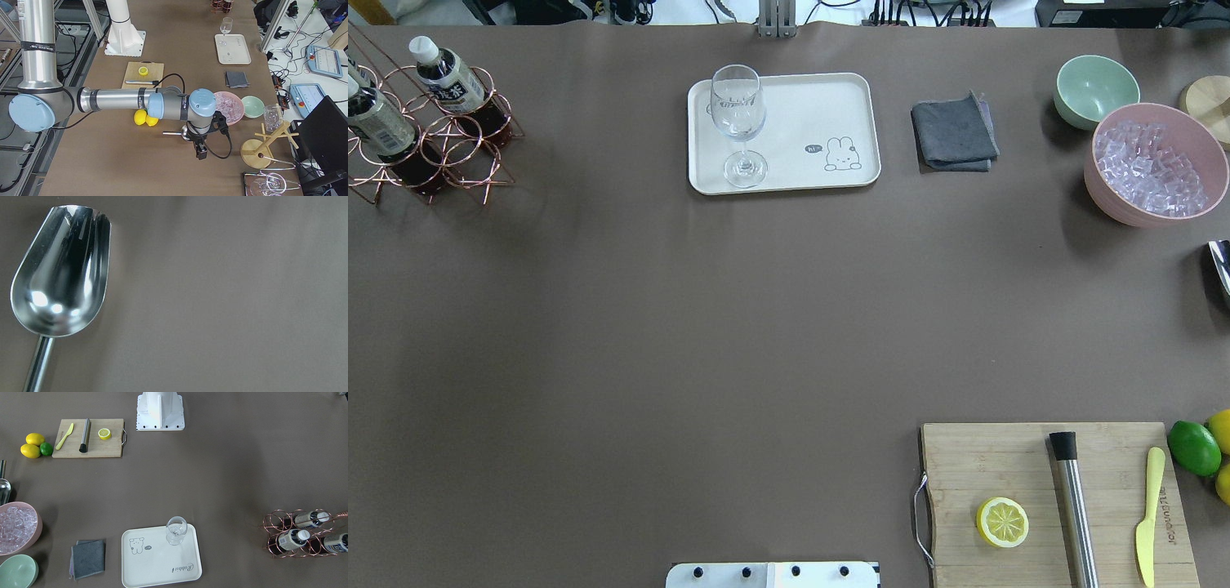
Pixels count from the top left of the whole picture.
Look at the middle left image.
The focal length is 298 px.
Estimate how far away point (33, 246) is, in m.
0.321
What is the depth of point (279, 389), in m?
0.363
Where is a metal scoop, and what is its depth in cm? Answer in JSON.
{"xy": [60, 284], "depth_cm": 32.8}
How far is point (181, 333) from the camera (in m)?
0.358
